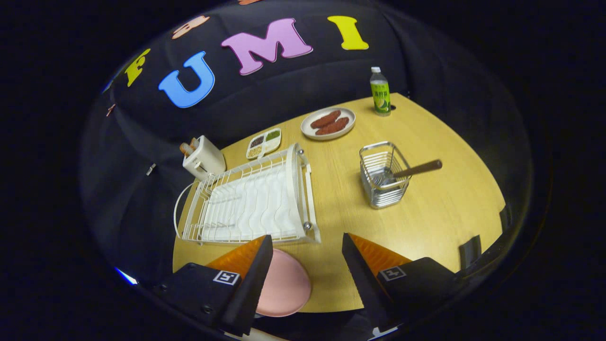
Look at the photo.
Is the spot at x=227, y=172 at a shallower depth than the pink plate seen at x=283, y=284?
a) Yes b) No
b

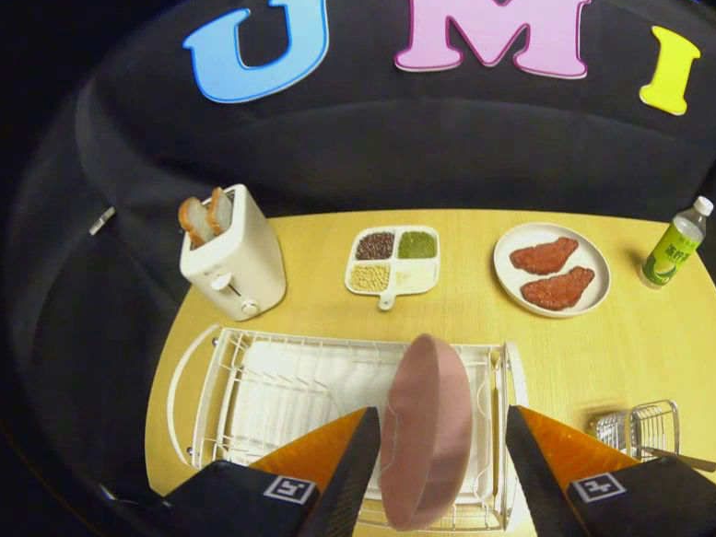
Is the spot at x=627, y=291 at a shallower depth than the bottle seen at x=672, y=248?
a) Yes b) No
b

